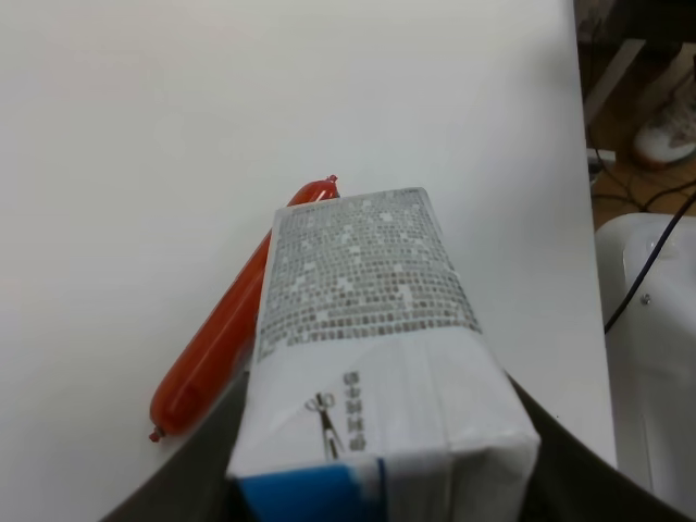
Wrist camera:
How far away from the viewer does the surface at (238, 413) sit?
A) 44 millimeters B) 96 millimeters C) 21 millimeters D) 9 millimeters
B)
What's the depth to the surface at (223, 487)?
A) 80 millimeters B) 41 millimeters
A)
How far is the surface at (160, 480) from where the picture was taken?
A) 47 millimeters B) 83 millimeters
B)
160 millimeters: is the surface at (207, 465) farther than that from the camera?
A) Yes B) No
B)
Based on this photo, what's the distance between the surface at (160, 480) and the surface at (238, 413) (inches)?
0.6 inches
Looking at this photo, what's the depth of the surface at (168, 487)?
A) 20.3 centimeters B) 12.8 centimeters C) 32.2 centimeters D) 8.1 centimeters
D)
